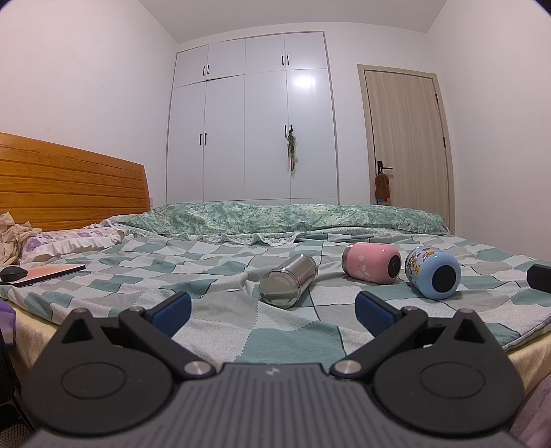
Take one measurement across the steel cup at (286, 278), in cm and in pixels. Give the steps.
Real size ≈ 5.9 cm
Edges: (273, 268), (303, 291)
Apparent size = √((303 - 273)² + (291 - 268)²) = 38 px
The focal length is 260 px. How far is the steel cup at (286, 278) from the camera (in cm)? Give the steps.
Depth = focal length × real size / apparent size = 260 × 5.9 / 38 = 40.4 cm
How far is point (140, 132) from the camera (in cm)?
204.0
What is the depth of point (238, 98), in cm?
239.3
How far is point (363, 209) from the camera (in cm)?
119.6
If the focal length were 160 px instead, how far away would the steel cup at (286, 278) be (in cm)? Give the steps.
Depth = focal length × real size / apparent size = 160 × 5.9 / 38 = 24.8 cm
